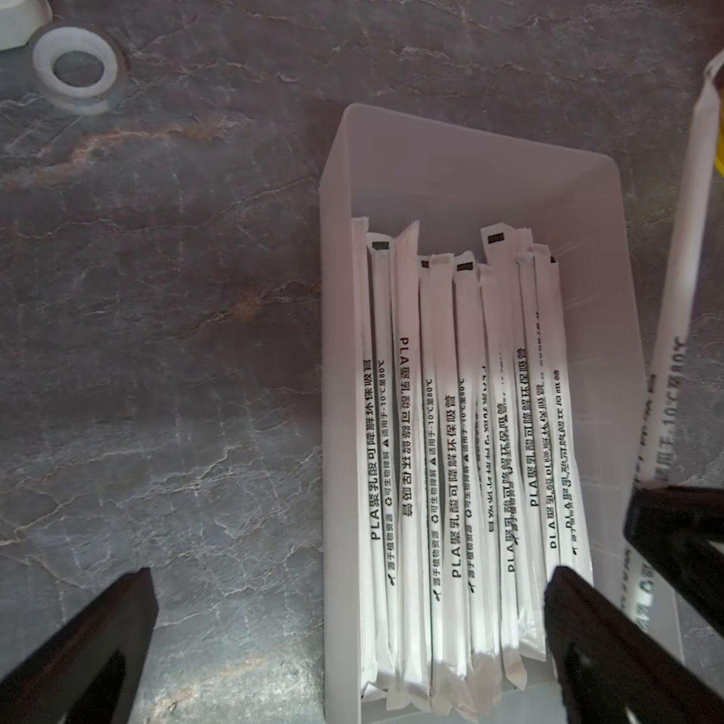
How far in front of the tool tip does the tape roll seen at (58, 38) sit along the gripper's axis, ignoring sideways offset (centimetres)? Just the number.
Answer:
20.4
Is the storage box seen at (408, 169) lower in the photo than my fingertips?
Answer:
no
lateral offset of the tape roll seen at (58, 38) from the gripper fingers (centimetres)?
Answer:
left by 15.4
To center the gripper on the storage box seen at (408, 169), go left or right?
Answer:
right
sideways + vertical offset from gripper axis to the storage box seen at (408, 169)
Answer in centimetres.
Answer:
right by 3.9; up by 7.2
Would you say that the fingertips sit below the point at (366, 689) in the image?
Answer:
no
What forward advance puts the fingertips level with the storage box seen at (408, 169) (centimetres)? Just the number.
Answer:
20.9
